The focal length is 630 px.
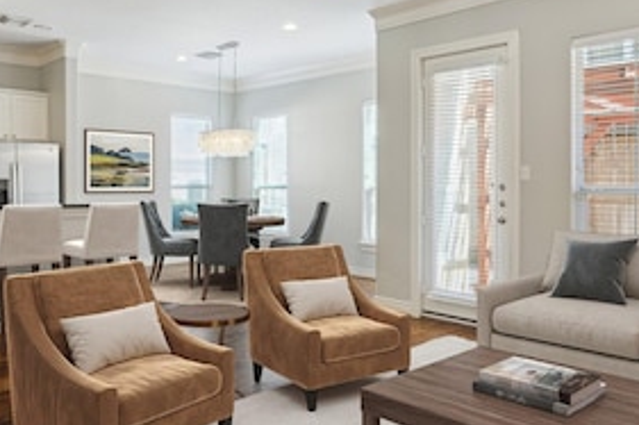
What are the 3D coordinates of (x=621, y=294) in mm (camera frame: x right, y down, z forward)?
(1698, 447, 3938)

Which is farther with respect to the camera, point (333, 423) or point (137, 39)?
point (137, 39)

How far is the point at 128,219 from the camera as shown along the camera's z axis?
4.68 metres

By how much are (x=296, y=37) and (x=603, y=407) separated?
514cm

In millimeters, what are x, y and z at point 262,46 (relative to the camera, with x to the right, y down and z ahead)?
(-693, -1933, 7057)

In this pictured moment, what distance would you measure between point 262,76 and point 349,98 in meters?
1.51

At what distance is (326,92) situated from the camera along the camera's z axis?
8.15m

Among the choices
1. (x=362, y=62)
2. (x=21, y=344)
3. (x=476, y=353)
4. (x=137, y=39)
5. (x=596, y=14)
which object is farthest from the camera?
(x=362, y=62)

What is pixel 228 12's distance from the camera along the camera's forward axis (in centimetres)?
560

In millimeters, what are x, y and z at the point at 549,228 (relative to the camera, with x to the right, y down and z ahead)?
(1621, 89, 4857)

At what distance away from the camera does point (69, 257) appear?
15.8ft

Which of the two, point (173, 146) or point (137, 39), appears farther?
point (173, 146)

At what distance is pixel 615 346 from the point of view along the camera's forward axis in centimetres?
355

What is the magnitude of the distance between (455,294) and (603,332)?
1.92 m

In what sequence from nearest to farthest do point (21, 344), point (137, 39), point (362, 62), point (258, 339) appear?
point (21, 344), point (258, 339), point (137, 39), point (362, 62)

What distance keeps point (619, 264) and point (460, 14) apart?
2.35 m

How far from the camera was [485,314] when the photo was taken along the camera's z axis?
4.07 m

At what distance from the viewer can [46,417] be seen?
8.10 ft

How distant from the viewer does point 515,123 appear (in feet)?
16.3

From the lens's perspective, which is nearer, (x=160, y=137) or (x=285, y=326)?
(x=285, y=326)

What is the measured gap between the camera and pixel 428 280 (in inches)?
222

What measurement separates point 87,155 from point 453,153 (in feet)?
14.5

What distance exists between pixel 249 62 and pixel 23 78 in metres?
2.80
